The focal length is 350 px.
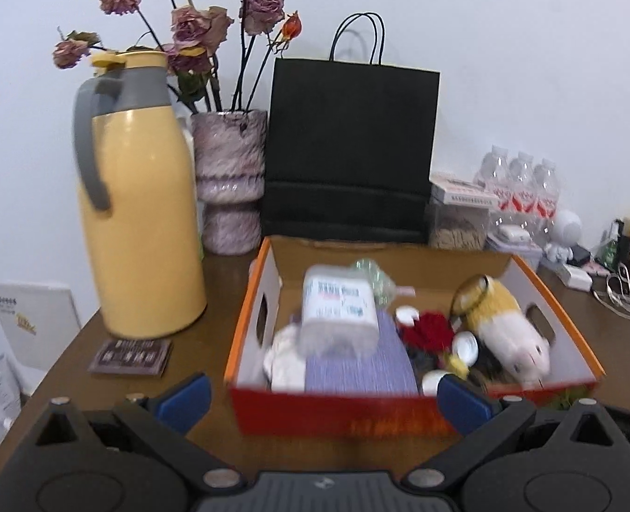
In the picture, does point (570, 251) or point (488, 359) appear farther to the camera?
point (570, 251)

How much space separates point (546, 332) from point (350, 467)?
10.24 inches

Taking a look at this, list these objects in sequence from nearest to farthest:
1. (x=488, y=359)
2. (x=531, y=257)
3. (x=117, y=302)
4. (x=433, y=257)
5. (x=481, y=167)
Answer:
(x=488, y=359)
(x=117, y=302)
(x=433, y=257)
(x=531, y=257)
(x=481, y=167)

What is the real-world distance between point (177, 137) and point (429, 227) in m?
0.41

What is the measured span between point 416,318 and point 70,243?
0.79 meters

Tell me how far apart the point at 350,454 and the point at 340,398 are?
66 millimetres

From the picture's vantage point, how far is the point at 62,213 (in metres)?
0.66

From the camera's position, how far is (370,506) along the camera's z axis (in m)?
0.05

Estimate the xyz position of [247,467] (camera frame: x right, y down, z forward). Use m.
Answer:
(-0.053, 0.157, 0.222)

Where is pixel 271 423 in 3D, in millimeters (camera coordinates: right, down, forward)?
(-34, 124, 235)

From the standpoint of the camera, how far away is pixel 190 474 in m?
0.06

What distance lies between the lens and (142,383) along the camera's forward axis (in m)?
0.29

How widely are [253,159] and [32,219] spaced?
644 millimetres

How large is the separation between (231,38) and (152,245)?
0.43 m

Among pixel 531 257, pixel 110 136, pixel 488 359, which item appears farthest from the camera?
pixel 531 257

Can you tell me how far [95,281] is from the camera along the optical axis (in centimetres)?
34.1

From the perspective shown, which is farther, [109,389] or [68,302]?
[68,302]

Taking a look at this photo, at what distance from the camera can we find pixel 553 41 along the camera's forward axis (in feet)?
1.57

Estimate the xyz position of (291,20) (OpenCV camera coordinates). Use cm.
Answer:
(-3.0, -27.9, 33.9)

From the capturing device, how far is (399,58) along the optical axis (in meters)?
0.54

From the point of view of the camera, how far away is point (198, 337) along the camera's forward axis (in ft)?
1.21

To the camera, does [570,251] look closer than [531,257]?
No

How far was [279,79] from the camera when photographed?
0.47 m
